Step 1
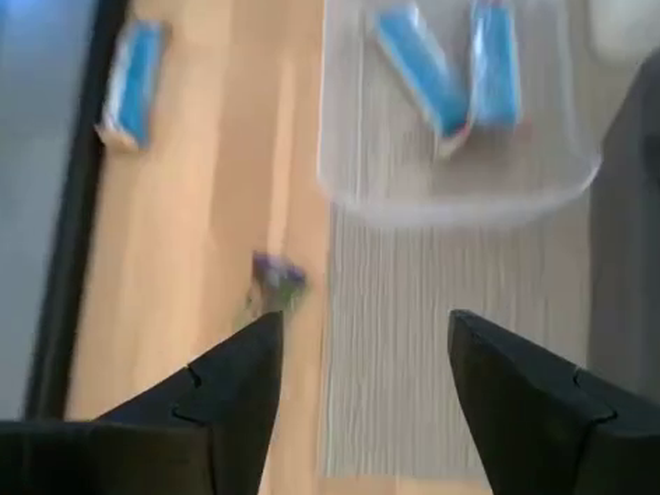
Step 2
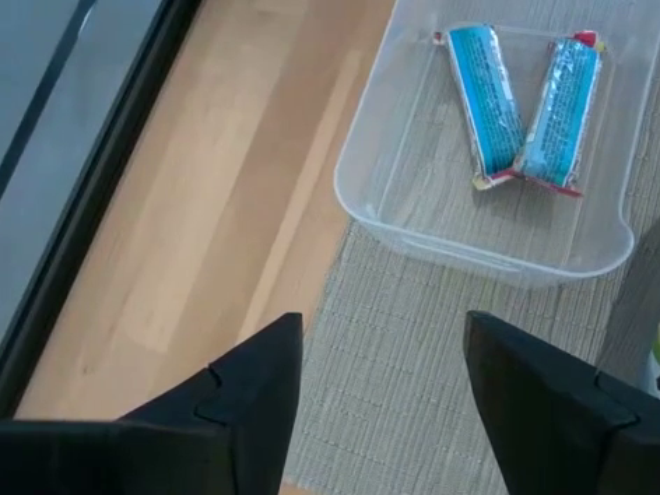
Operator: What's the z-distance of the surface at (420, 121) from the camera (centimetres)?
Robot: 31.8 cm
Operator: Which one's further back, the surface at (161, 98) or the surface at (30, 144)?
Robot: the surface at (30, 144)
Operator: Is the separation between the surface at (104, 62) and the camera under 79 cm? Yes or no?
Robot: no
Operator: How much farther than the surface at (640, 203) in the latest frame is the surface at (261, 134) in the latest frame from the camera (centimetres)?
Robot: 7.4 cm
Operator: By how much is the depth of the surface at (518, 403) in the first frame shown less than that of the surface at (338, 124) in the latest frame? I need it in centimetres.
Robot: 26.0 cm
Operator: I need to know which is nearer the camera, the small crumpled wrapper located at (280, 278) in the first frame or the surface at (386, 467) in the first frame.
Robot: the surface at (386, 467) in the first frame
